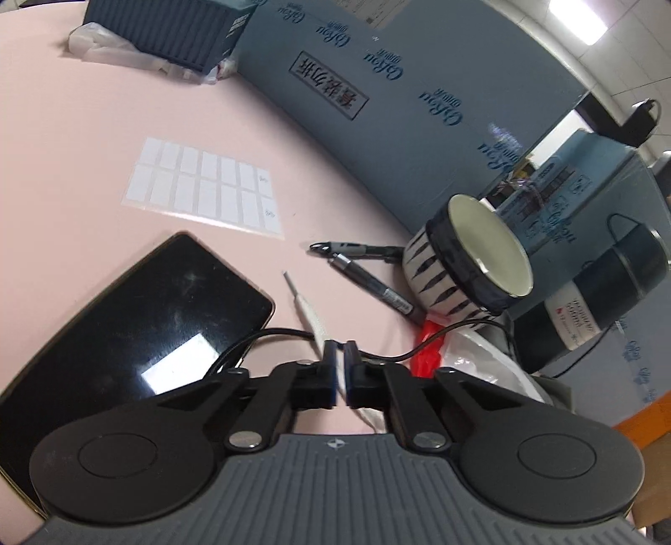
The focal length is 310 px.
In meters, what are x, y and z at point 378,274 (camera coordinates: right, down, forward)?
(0.037, 0.001, 0.272)

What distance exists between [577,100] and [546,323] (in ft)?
0.776

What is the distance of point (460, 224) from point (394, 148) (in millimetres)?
122

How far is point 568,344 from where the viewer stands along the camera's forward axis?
24.9 centimetres

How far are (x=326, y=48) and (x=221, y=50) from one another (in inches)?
5.36

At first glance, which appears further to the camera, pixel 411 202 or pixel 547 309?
pixel 411 202

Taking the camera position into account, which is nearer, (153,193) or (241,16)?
(153,193)

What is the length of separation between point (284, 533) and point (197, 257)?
15.1 cm

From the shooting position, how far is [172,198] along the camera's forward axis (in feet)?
0.609

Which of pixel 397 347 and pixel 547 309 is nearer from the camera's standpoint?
pixel 397 347

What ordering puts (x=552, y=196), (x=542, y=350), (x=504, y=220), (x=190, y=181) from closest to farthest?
1. (x=190, y=181)
2. (x=542, y=350)
3. (x=552, y=196)
4. (x=504, y=220)

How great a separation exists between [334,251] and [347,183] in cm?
14.3

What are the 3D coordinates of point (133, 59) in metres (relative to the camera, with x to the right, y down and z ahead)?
(-0.238, -0.251, 0.245)

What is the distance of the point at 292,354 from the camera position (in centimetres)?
17.0

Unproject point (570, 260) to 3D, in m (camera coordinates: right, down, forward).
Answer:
(0.261, -0.014, 0.279)

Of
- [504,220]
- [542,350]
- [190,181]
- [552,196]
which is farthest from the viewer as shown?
[504,220]

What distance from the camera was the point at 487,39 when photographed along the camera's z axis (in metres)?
0.240

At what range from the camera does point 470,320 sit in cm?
24.3

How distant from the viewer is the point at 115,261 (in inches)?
5.35

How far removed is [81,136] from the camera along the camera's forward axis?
0.160m

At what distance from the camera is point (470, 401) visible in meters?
0.073

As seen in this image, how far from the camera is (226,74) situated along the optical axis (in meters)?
0.356

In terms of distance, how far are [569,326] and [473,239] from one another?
138mm
